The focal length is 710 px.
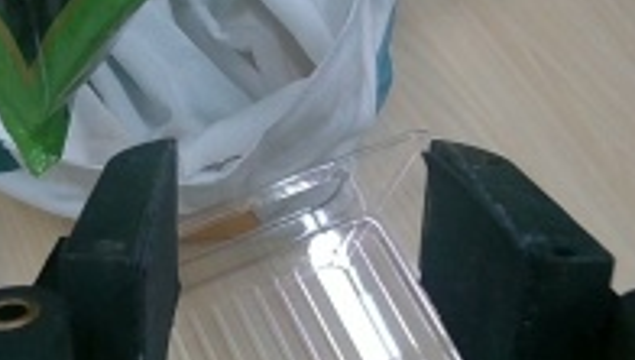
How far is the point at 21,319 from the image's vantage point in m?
0.068

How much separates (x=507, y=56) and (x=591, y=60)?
0.053 meters

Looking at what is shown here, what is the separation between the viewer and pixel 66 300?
7.0 cm

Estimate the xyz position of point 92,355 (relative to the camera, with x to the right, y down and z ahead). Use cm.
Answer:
(-2.4, 1.8, 7.2)

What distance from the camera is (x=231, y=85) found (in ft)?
1.142

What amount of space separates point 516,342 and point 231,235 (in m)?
0.255

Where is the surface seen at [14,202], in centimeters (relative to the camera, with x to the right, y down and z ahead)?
(-13.9, 1.1, 30.9)

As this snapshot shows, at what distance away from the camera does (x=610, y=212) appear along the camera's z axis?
0.381 metres

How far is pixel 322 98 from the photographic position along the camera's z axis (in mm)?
253

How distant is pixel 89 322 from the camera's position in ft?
0.233

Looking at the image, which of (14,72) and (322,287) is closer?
(14,72)

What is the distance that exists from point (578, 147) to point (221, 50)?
0.199m

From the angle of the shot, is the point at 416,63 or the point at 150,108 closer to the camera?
the point at 150,108

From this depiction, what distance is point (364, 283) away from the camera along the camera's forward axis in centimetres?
33.0

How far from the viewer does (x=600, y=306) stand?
3.06 inches

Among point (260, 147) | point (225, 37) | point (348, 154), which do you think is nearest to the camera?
point (260, 147)

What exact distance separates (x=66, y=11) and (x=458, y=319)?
0.393 ft

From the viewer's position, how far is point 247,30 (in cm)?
35.1

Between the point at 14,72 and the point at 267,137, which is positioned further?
the point at 267,137

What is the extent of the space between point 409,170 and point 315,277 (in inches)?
3.12

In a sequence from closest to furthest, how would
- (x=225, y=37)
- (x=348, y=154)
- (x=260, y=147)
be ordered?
(x=260, y=147), (x=348, y=154), (x=225, y=37)

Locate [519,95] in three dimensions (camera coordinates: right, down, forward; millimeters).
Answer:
(111, -47, 405)

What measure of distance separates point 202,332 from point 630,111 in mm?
274
